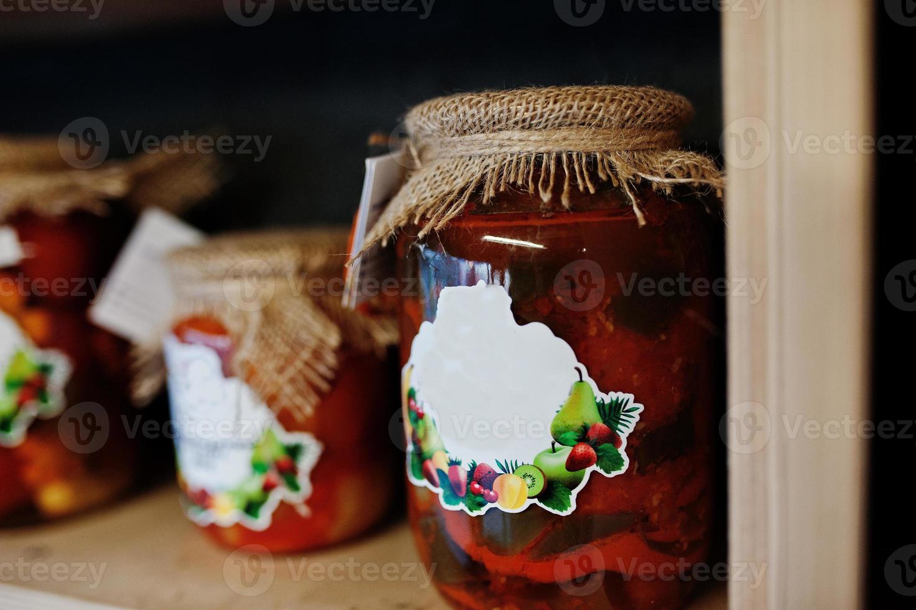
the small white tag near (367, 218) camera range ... 36.4 cm.
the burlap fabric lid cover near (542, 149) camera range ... 32.1 cm.
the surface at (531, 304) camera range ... 31.9 cm.
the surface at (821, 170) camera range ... 26.8 cm.
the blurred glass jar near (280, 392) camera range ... 40.0 cm.
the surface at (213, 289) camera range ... 41.3 cm.
